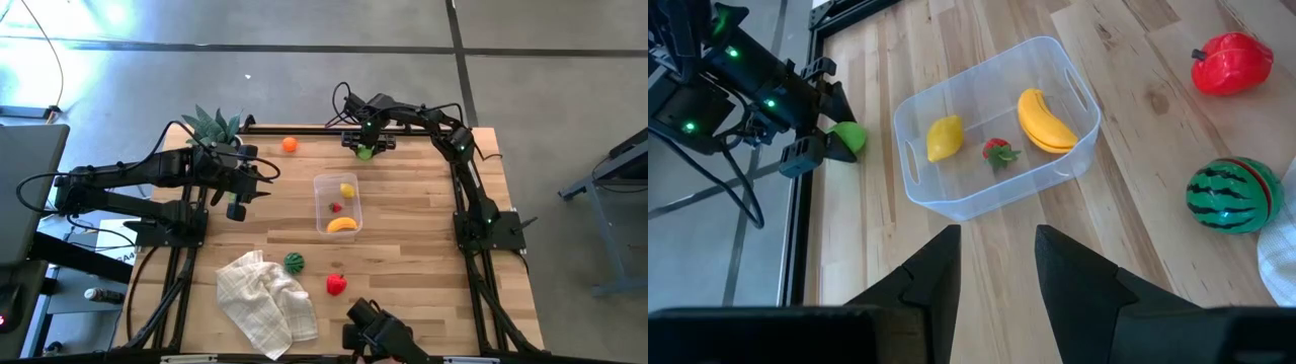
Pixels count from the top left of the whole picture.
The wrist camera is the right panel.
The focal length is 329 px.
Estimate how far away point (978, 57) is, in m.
0.47
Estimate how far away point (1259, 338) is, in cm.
3.7
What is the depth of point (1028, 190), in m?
0.34
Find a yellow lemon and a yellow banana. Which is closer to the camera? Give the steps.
Yellow lemon: at (943, 136), depth ≈ 39.8 cm
Yellow banana: at (1043, 120), depth ≈ 34.4 cm
Depths: 34.4 < 39.8
Closer to the camera: yellow banana
